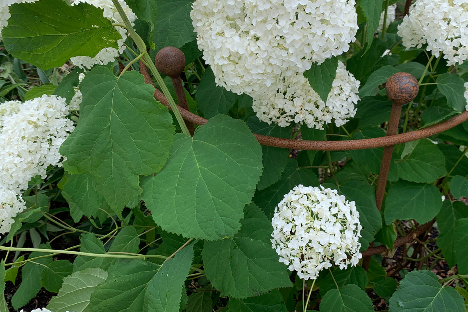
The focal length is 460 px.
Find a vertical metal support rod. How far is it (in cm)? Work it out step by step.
Position in the image: (399, 98)
Edges: (365, 269), (404, 74)
Size in pixels = sqrt((404 - 365)^2 + (269 - 74)^2) = 199 px
Real size: about 24.4 cm
Depth = focal length * real size / size in pixels = 460 * 24.4 / 199 = 56.4 cm
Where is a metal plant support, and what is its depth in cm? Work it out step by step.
Position in the image: (393, 91)
Edges: (139, 70), (466, 119)
Size in pixels = sqrt((466 - 139)^2 + (119 - 70)^2) = 331 px
Real size: about 43.0 cm
Depth = focal length * real size / size in pixels = 460 * 43.0 / 331 = 59.8 cm
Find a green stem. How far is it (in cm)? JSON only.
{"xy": [139, 46], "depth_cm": 56.5}
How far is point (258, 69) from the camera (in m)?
0.522
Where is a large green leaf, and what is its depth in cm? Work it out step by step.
Position in the image: (118, 135)
Edges: (115, 210), (121, 75)
Size in pixels = sqrt((121 - 115)^2 + (210 - 75)^2) = 135 px
Real size: about 15.3 cm
Depth = focal length * real size / size in pixels = 460 * 15.3 / 135 = 52.1 cm
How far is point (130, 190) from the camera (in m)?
0.518
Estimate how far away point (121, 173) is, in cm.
52.0
